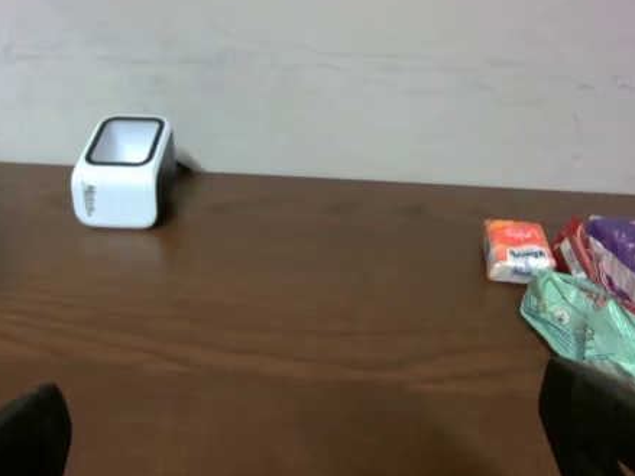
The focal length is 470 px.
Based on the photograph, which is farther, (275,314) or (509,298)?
(509,298)

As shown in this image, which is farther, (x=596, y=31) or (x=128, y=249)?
(x=596, y=31)

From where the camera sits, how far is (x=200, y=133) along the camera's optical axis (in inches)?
23.25

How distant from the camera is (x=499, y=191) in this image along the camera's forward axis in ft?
2.001

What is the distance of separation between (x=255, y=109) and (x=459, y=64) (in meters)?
0.241

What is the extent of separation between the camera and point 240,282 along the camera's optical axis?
1.355 ft

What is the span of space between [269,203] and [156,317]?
0.730ft

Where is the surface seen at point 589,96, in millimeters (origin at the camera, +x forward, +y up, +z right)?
(554, 162, 310)

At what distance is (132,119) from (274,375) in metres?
0.345

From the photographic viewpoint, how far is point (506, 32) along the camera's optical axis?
0.522 m

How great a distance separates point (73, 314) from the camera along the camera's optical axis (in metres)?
0.363

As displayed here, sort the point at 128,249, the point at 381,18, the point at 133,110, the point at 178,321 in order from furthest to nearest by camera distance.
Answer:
the point at 133,110 → the point at 381,18 → the point at 128,249 → the point at 178,321

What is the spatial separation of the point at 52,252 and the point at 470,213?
17.69 inches

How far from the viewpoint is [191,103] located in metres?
0.571

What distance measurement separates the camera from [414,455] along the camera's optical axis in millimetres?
278

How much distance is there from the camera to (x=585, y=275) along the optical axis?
1.306 ft

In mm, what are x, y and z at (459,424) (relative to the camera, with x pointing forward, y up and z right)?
(299, -117, 89)

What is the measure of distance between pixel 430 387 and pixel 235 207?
30.4 centimetres

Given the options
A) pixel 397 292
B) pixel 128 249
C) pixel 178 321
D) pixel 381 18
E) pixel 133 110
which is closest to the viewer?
pixel 178 321

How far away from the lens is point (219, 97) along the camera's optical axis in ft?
1.858

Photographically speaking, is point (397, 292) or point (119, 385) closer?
point (119, 385)

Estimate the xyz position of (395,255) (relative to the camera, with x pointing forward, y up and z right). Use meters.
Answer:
(0.467, -0.017, 0.076)

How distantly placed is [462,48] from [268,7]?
0.220 metres
